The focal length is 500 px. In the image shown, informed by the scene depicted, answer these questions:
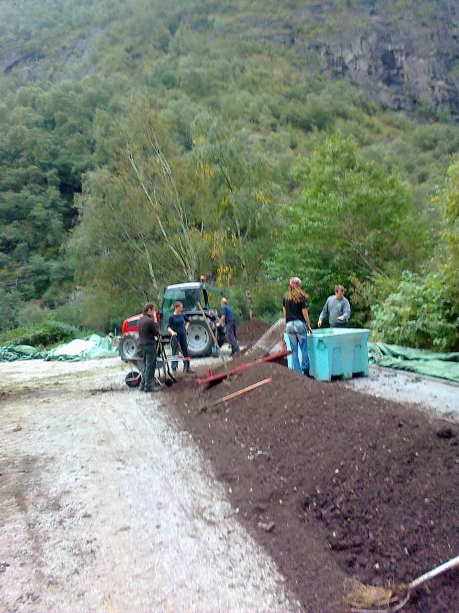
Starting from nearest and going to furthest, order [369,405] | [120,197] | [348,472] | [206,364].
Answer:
1. [348,472]
2. [369,405]
3. [206,364]
4. [120,197]

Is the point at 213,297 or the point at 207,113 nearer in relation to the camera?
the point at 213,297

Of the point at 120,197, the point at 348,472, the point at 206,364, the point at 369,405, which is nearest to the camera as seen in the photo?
the point at 348,472

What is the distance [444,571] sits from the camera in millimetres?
2980

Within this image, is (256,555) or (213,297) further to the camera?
(213,297)

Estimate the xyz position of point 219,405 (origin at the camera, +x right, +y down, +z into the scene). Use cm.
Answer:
(-16, 159, 794)

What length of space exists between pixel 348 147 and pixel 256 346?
1330 cm

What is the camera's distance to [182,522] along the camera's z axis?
4215 mm

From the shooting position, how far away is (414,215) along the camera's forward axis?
2008 centimetres

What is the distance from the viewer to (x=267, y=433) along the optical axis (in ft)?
19.8

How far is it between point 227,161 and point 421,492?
25.4m

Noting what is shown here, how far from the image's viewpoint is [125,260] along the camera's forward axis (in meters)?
30.8

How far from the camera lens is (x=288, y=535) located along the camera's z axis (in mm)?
3801

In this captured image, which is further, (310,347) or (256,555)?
(310,347)

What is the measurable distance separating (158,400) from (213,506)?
17.0 ft

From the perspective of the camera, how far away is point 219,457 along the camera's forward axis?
227 inches

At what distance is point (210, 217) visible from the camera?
27.5m

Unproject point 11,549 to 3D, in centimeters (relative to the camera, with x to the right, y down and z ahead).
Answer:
(-169, 188, 384)

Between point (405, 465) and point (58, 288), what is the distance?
47.1 m

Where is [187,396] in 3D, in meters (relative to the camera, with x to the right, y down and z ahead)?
(-0.79, 1.69, 9.33)

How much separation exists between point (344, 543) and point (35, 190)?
62.3 meters

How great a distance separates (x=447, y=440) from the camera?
4.48m

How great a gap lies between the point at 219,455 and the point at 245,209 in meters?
21.7
